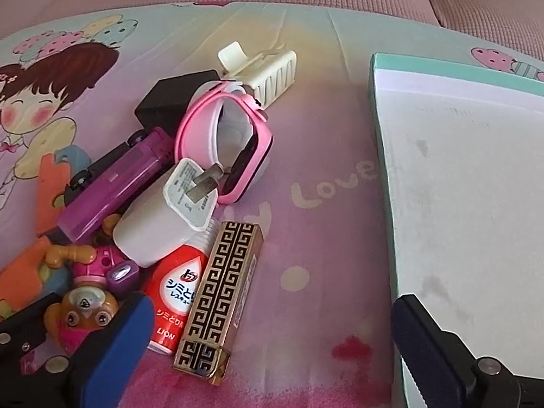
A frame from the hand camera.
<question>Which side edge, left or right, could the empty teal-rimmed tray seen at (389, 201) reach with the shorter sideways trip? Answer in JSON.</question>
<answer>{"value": "right"}</answer>
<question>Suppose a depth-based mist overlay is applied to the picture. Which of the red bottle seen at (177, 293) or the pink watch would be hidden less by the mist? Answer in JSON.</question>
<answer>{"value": "the red bottle"}</answer>
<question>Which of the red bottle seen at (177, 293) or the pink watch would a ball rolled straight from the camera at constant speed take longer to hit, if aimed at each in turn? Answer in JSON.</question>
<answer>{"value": "the pink watch"}</answer>
